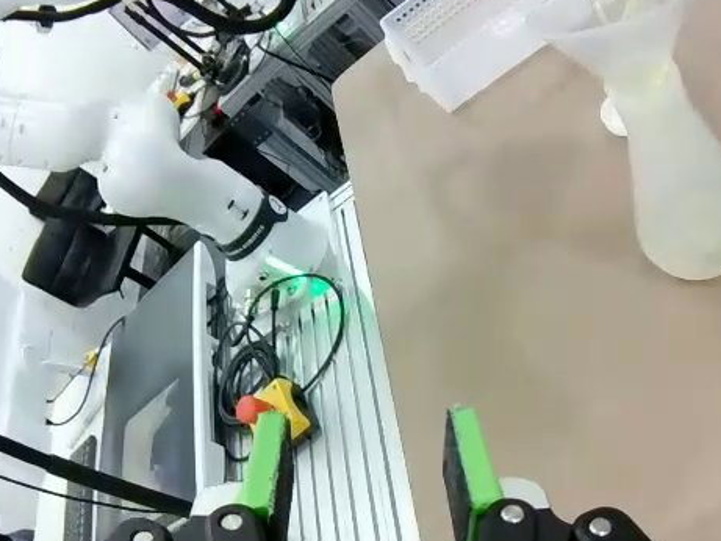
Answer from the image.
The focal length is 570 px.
Input: For this image, determine the depth of the spot at (358, 75). No need to be exact.
Output: The camera is separated from the spot at (358, 75) by 0.91 m.
Input: What's the camera's distance to the spot at (293, 188)? No need to be exact.
Output: Measured from the camera, the spot at (293, 188) is 2.56 m away.
Input: I'd like to know how much farther the spot at (66, 288) is than the spot at (591, 38) from where the camera is. No need to be exact.
Output: In this image, the spot at (66, 288) is behind the spot at (591, 38) by roughly 2.34 m.
Input: Depth estimate for the spot at (373, 408), please. No need to be exact.
Output: Seen from the camera, the spot at (373, 408) lies at a depth of 0.72 m.
Input: Estimate the extra distance from the camera to the spot at (99, 494) compared with the spot at (482, 286). No need to be exact.
Output: The spot at (99, 494) is more remote from the camera than the spot at (482, 286) by 0.43 m.
